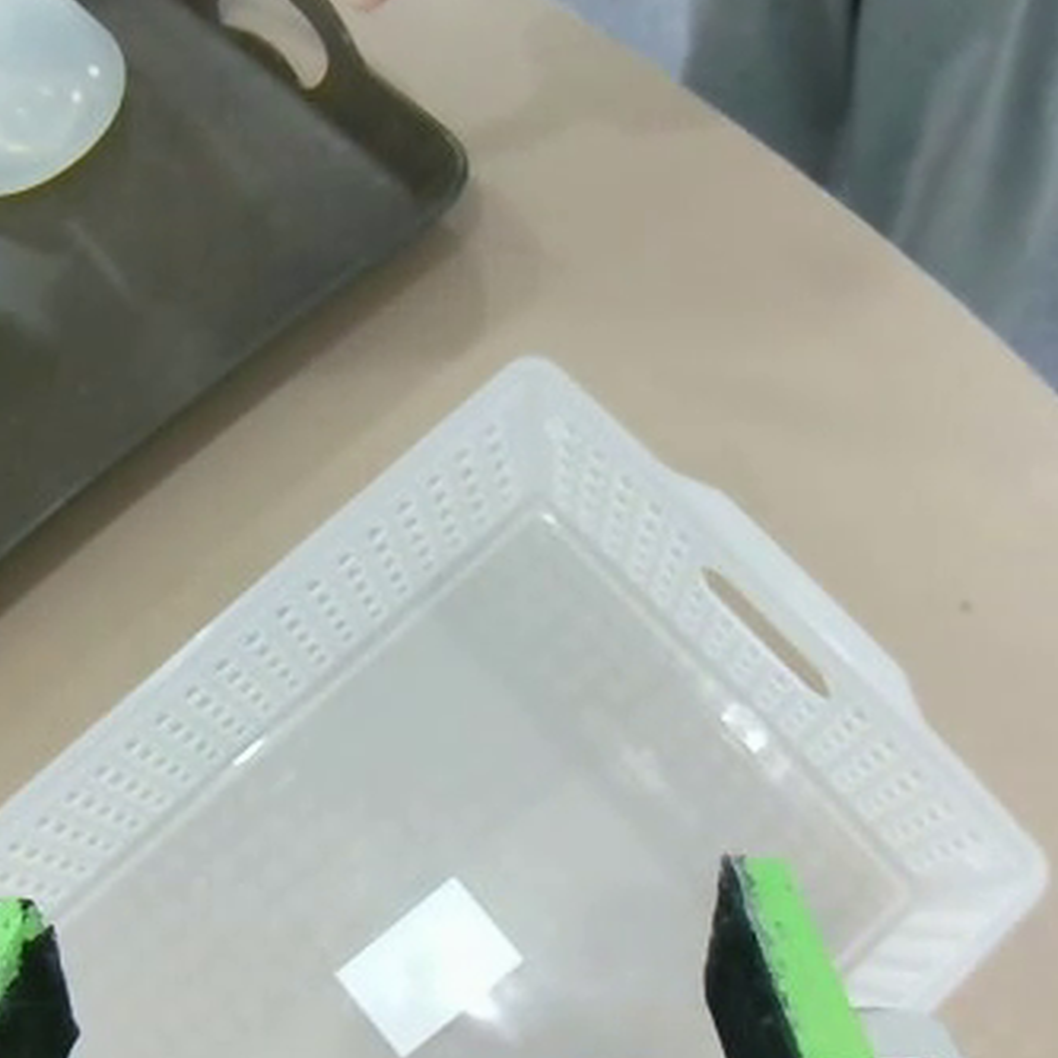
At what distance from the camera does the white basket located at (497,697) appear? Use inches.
approximately 15.1 inches
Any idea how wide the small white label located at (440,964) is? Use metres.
approximately 0.051 metres
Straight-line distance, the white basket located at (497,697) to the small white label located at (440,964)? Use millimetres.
approximately 91 millimetres
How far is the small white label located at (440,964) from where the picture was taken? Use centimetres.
approximately 36.3 centimetres
